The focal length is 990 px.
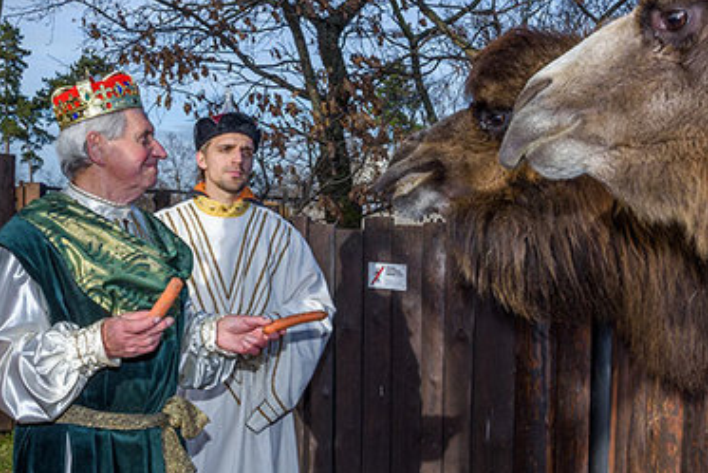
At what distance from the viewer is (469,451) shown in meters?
5.87

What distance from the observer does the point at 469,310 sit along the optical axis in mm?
5930

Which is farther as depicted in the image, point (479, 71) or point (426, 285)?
point (426, 285)

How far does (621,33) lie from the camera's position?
269 centimetres

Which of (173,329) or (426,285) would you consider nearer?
(173,329)

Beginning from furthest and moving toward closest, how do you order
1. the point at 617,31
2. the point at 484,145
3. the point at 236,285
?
the point at 236,285 → the point at 484,145 → the point at 617,31

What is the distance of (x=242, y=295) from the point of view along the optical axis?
17.3ft

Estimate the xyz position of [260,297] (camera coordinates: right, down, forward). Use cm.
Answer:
(-49, 33, 529)

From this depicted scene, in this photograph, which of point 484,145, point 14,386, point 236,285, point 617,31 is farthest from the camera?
point 236,285

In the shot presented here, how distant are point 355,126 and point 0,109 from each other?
40465mm

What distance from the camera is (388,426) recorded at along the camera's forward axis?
6.56 metres

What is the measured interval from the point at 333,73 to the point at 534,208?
571cm

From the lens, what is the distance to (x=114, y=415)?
3.54 m

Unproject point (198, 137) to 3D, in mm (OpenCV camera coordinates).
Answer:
(-825, -519, 5415)

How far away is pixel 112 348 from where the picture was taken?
3.22 meters

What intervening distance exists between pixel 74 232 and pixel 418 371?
3.20 metres

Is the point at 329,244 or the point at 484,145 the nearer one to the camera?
the point at 484,145

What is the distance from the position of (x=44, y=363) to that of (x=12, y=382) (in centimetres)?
13

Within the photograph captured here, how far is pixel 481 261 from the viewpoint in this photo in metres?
4.12

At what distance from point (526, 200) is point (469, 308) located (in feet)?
6.57

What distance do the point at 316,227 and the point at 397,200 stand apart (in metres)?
2.85

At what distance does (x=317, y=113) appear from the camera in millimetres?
9119

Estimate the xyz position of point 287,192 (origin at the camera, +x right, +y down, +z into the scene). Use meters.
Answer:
(-0.66, -0.43, 10.11)
